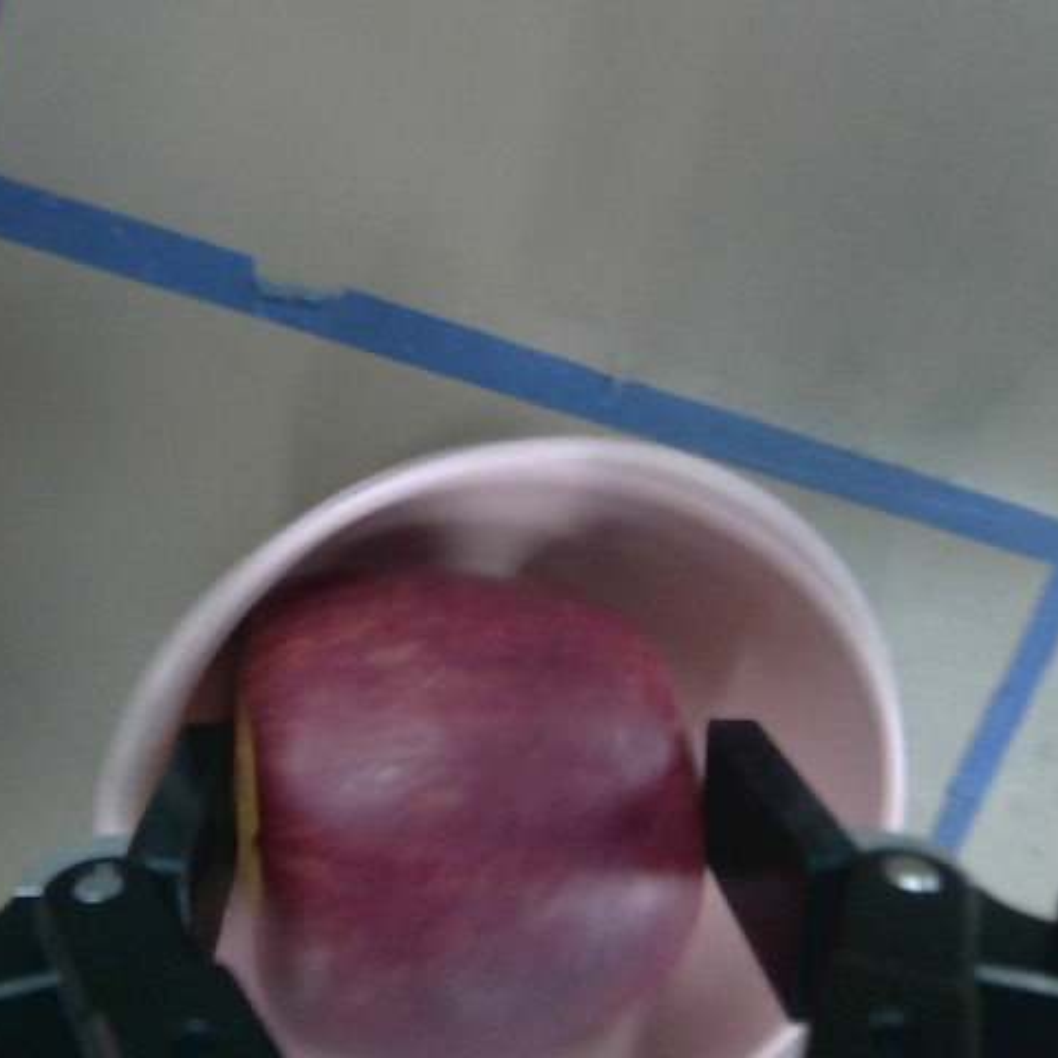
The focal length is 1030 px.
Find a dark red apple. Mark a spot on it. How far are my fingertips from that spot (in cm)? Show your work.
Where the fingertips would meet: at (466, 775), depth ≈ 15.9 cm
Dark red apple: at (479, 827), depth ≈ 14.1 cm
Ahead = object depth - fingertip depth = 14.1 - 15.9 = -1.8 cm
Right of the fingertips ≈ 0.0 cm
Down from the fingertips ≈ 0.3 cm
Distance = sqrt(ahead^2 + right^2 + down^2) = sqrt((-1.8)^2 + 0.0^2 + 0.3^2) = 1.8 cm
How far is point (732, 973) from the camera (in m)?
0.176
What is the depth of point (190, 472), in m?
0.189
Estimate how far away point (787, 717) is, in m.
0.201
